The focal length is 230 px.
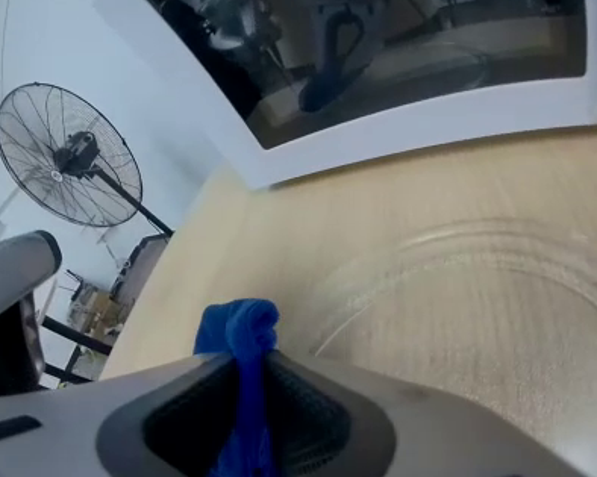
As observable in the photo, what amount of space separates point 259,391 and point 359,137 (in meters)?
0.188

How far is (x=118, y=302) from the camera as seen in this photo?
1.786 m

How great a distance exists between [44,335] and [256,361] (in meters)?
2.879

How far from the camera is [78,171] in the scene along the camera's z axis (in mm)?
729

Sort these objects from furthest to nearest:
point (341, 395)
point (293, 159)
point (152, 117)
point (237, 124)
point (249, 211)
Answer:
point (152, 117) > point (249, 211) > point (293, 159) > point (237, 124) > point (341, 395)

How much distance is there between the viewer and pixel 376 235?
0.164 m

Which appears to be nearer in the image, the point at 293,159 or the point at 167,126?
the point at 293,159

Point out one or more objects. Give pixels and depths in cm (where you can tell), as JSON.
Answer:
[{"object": "glass plate", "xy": [521, 361]}, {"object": "blue cloth", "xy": [237, 318], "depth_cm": 10.0}]

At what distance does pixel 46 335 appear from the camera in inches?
52.56

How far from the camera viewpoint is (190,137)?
1.086 metres

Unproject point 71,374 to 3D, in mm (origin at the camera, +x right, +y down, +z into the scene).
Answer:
(-1603, 1021, 1022)

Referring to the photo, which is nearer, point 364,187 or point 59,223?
point 364,187

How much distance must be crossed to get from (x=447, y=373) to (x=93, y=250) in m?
2.686

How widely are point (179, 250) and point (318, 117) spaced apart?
0.779 feet

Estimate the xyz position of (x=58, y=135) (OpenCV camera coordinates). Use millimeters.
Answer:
(-1016, -473, 622)

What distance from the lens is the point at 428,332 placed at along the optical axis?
11.2 centimetres

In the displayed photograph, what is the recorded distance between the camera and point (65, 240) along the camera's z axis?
5.007ft

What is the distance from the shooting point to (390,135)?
0.569 ft
